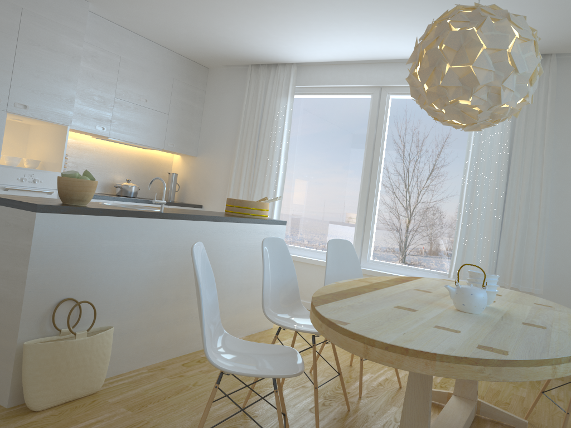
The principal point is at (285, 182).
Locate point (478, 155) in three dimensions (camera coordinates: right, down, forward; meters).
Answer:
(1.80, -0.25, 4.61)

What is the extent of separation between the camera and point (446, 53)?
2295mm

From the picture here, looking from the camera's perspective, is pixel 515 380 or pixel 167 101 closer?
pixel 515 380

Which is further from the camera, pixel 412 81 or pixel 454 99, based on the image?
pixel 412 81

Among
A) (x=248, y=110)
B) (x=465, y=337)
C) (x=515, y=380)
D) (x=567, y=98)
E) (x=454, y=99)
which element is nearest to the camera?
(x=515, y=380)

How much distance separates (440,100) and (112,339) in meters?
2.10

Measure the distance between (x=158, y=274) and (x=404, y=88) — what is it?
10.7ft

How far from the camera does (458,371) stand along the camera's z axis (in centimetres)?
143

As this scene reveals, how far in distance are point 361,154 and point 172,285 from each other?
2.81 m

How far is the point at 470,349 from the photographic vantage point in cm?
153

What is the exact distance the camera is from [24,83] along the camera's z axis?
406cm

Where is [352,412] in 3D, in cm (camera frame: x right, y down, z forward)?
(37, 127, 273)

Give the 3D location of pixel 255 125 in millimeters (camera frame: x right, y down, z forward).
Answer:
(-359, -683, 5828)

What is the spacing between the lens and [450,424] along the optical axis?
8.22 feet

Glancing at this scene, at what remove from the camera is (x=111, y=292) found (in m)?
2.75

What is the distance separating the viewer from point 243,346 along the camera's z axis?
2142mm

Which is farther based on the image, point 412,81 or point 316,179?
point 316,179

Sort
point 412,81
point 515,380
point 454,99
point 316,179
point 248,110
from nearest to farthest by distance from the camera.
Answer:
point 515,380, point 454,99, point 412,81, point 316,179, point 248,110

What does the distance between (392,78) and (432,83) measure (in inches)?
112

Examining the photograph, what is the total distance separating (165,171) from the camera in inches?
252

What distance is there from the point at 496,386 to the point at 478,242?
133 centimetres

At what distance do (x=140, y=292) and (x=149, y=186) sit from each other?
2.22 feet

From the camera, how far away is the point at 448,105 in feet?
7.72
